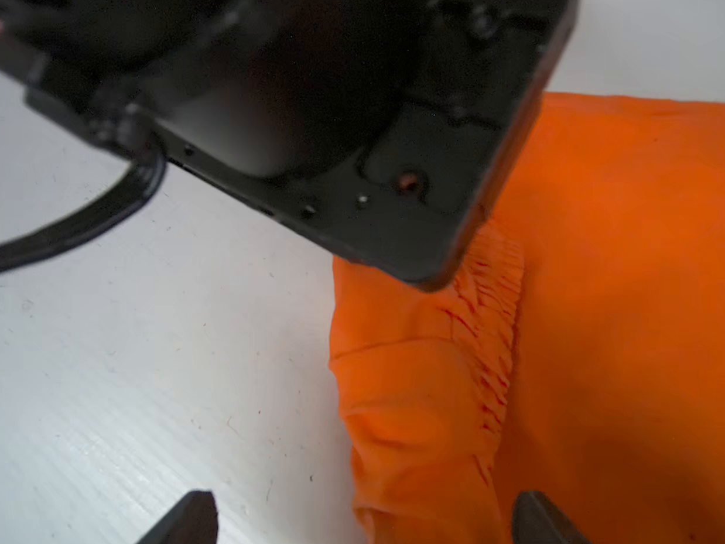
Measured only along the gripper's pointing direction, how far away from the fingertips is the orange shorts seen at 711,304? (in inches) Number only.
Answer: 4.0
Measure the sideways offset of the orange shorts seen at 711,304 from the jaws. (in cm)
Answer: 16.4 to the right
